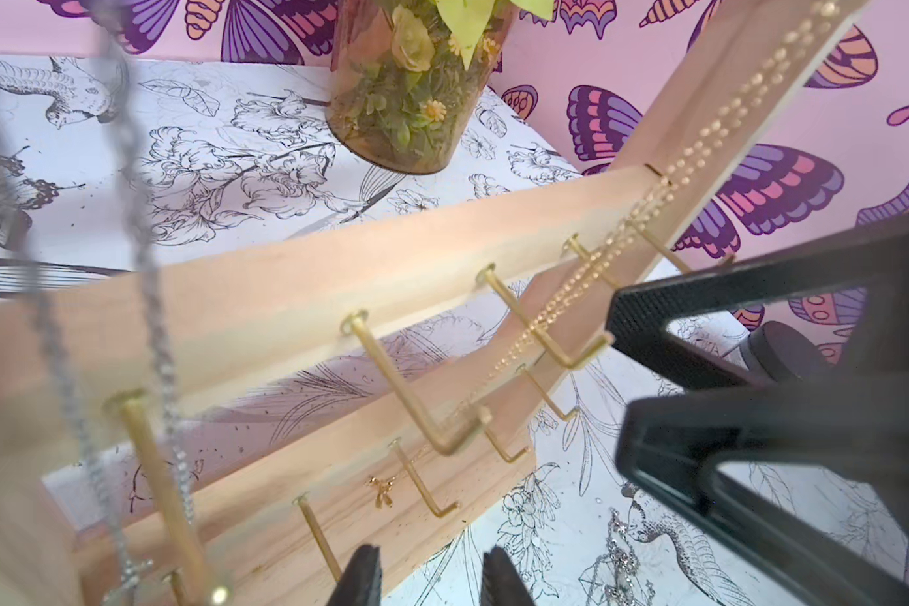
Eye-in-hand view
| fingertip distance (the hook @ (357, 317)) | 5 cm. |
